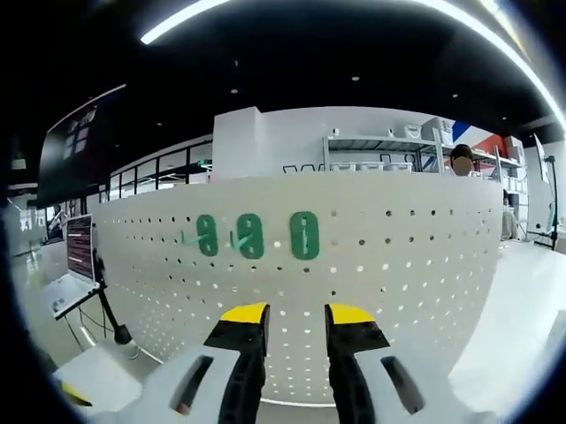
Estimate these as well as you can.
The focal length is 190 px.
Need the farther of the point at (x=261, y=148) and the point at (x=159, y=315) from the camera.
point at (x=261, y=148)

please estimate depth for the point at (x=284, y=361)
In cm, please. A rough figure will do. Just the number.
19

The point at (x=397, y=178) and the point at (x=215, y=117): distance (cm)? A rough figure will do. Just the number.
318

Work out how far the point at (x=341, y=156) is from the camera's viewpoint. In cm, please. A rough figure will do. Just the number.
244

